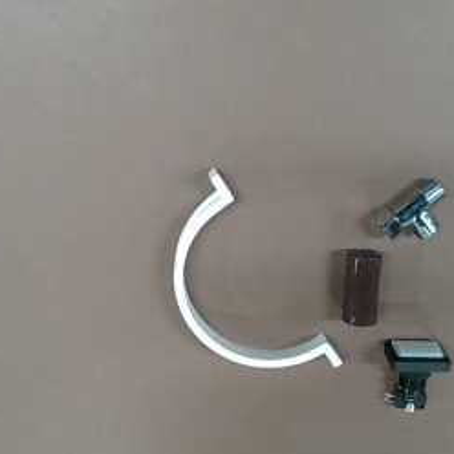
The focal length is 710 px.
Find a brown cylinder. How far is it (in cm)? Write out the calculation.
Location: (361, 279)
Edge pixels: (358, 325), (364, 250)
Size in pixels = sqrt((364 - 358)^2 + (325 - 250)^2) = 75 px
Actual size ≈ 6.4 cm
Distance = focal length * actual size / size in pixels = 710 * 6.4 / 75 = 60.6 cm
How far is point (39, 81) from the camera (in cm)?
56.4
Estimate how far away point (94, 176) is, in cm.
58.4
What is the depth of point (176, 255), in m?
0.58
